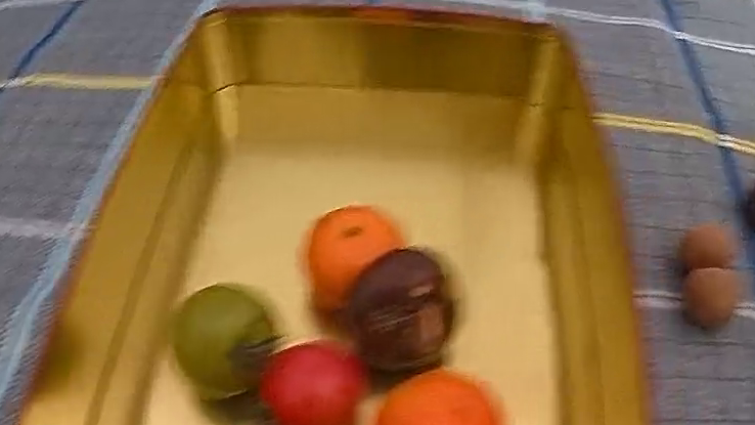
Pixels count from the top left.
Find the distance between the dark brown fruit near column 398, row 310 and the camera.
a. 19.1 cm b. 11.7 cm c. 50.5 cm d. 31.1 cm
a. 19.1 cm

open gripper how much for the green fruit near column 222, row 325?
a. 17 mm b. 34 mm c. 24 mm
b. 34 mm

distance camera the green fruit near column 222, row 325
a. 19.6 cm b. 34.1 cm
a. 19.6 cm

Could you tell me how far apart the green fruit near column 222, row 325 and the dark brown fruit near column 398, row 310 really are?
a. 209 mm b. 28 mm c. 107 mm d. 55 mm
d. 55 mm

